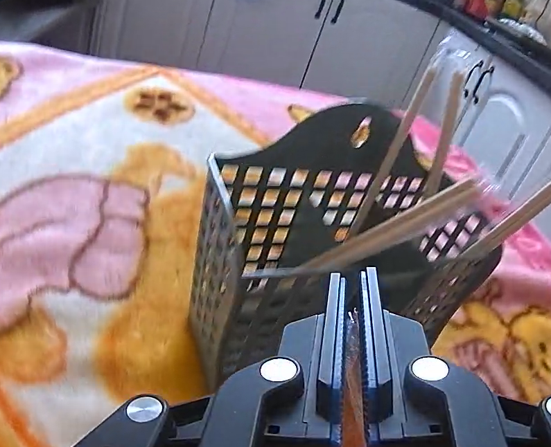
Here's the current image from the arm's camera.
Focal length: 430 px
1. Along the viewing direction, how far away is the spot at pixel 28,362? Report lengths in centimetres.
Looks like 21.6 cm.
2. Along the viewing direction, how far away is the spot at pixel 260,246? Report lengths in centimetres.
Looks like 27.0 cm.
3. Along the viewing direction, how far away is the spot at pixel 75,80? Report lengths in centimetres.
Looks like 48.5 cm.
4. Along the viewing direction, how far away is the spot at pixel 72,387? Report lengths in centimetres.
Looks like 21.6 cm.
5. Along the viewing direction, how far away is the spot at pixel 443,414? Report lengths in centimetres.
Looks like 6.5 cm.
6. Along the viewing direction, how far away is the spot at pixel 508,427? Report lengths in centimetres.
Looks like 6.2 cm.
